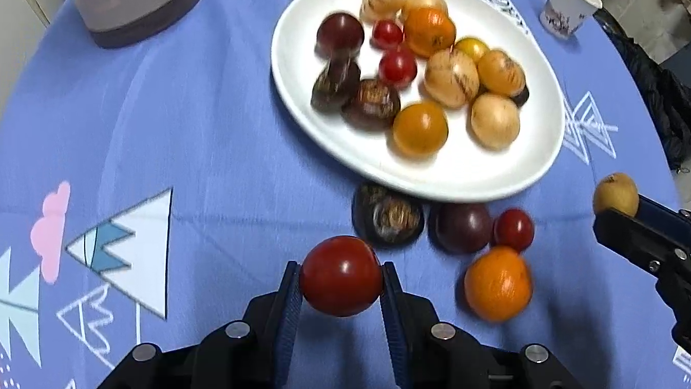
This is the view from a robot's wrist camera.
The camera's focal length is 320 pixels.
the red tomato seen at [341, 276] distance from lens ... 10.4 centimetres
the small tomato seen at [515, 227] distance from lens ... 19.4 centimetres
the dark plum seen at [460, 227] distance from lens ... 18.4 centimetres
the plate seen at [539, 128] distance from lens ... 23.3 centimetres
the dark mangosteen seen at [388, 213] distance from lens ... 19.3 centimetres
